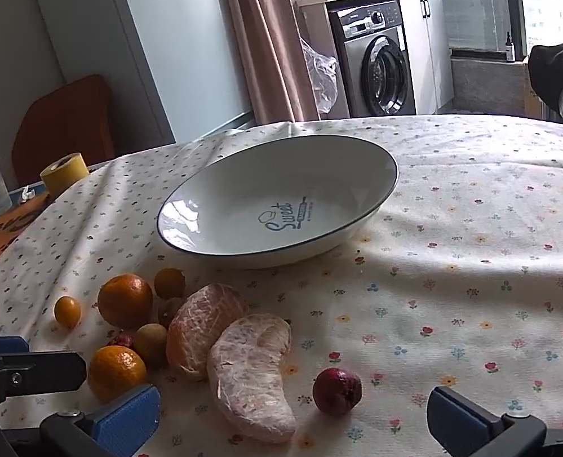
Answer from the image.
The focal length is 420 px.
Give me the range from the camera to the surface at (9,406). ~252 mm
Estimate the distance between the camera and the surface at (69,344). ~297 mm
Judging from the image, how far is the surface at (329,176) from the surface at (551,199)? ~207 mm
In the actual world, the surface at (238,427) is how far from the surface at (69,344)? ~182 mm
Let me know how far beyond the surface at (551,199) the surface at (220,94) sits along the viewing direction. ~940 mm
